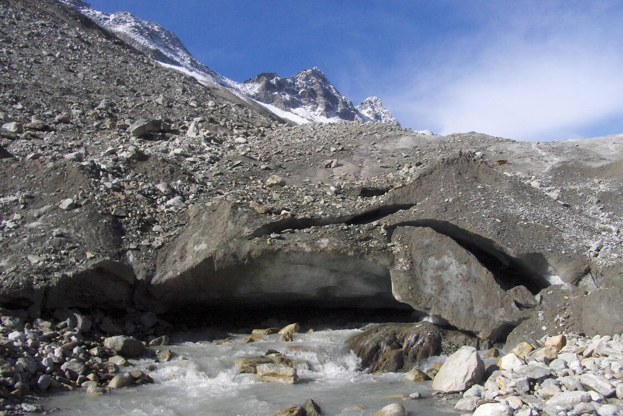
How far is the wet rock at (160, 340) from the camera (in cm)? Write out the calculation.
Endpoints: (149, 342), (169, 341)
Real size ≈ 32.6 cm
Size in the image = √((169 - 149)² + (342 - 341)²) = 20 px
Focal length ≈ 510 px
Depth = focal length · real size / size in the image = 510 · 32.6 / 20 = 831.3 cm
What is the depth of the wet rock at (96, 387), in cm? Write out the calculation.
Endpoints: (85, 390), (107, 390)
Real size ≈ 27.0 cm
Size in the image = 107 - 85 = 22 px
Depth = focal length · real size / size in the image = 510 · 27.0 / 22 = 625.9 cm
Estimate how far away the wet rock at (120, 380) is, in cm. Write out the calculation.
Endpoints: (107, 384), (132, 379)
Real size ≈ 32.9 cm
Size in the image = √((132 - 107)² + (384 - 379)²) = 25 px
Depth = focal length · real size / size in the image = 510 · 32.9 / 25 = 671.2 cm
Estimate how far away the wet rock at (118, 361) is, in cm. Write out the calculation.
Endpoints: (110, 357), (128, 365)
Real size ≈ 28.9 cm
Size in the image = √((128 - 110)² + (365 - 357)²) = 20 px
Depth = focal length · real size / size in the image = 510 · 28.9 / 20 = 737.0 cm
